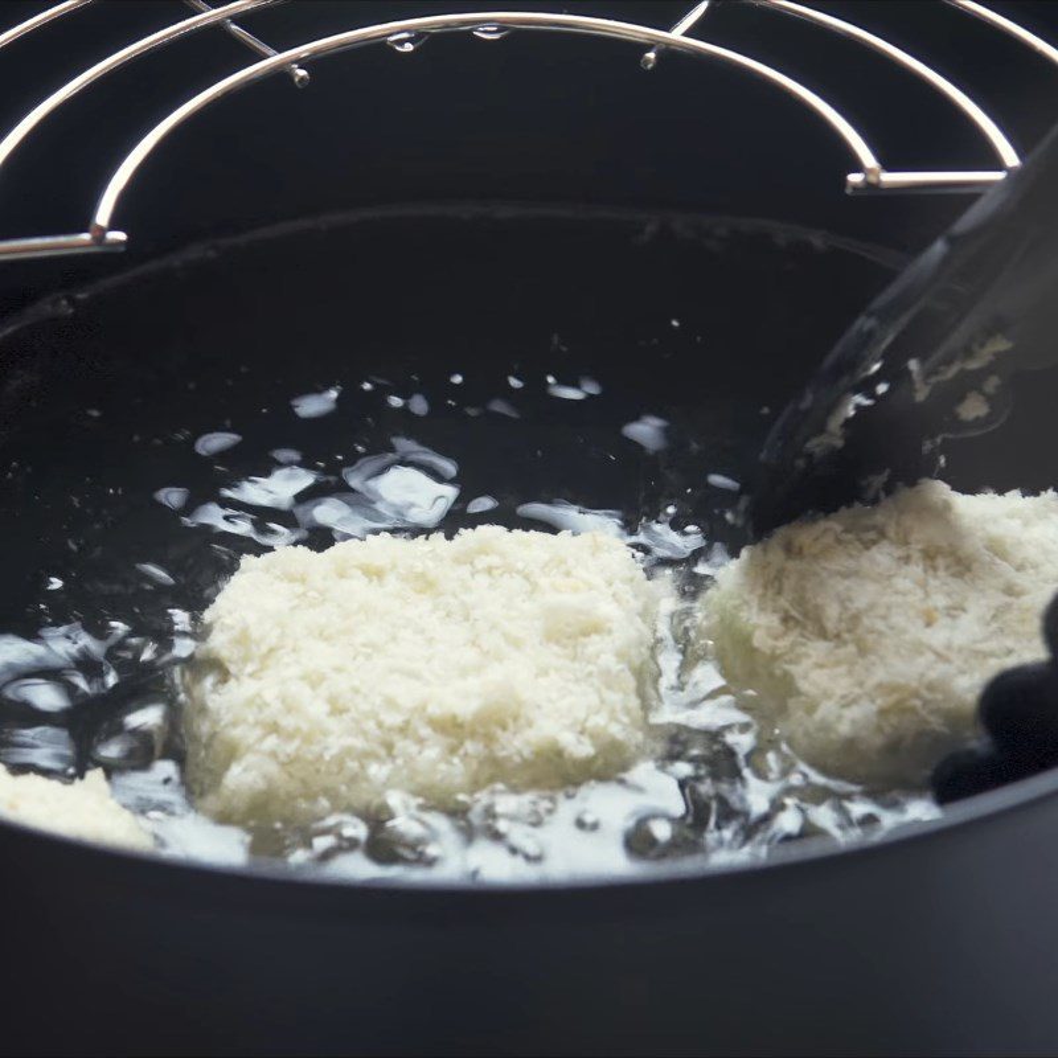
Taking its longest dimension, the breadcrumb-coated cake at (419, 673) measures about 7.0 cm.
